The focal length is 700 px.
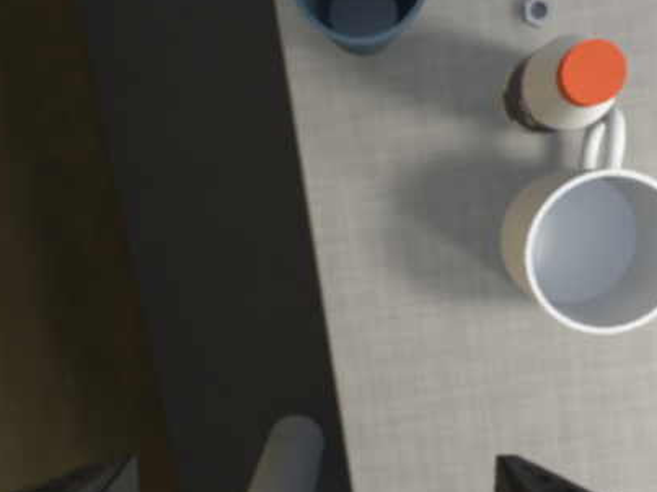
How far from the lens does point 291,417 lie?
3.713 ft

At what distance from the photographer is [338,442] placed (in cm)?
114.3

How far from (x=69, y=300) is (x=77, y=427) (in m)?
0.16

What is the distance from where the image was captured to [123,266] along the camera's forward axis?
1.09 m

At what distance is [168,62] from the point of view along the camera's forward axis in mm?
1091

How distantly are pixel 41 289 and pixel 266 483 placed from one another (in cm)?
36.8

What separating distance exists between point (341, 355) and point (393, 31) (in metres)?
0.22

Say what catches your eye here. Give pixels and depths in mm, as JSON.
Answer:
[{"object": "mug", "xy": [597, 240], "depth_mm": 451}, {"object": "bottle", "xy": [563, 85], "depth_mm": 332}, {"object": "nut", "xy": [543, 5], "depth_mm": 437}]

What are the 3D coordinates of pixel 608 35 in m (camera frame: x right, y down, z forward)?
(0.176, -0.131, 0.441)

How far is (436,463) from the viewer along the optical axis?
48.0 cm

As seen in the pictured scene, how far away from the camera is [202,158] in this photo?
1.10 meters

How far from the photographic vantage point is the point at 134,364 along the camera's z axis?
106.6 cm

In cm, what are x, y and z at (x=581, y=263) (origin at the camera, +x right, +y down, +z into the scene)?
(16.7, 1.2, 45.4)

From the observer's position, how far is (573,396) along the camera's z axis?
18.43 inches
